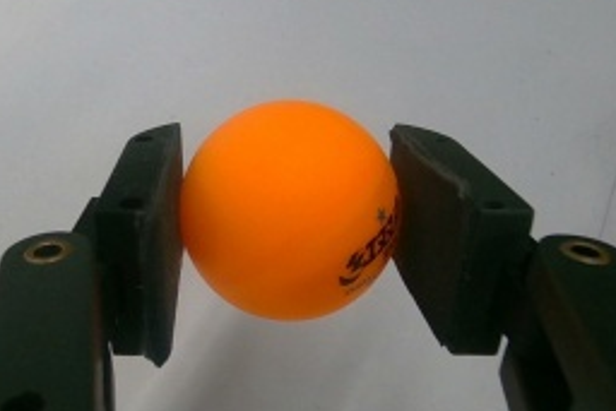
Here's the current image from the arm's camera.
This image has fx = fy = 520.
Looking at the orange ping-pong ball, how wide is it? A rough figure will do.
39 millimeters.

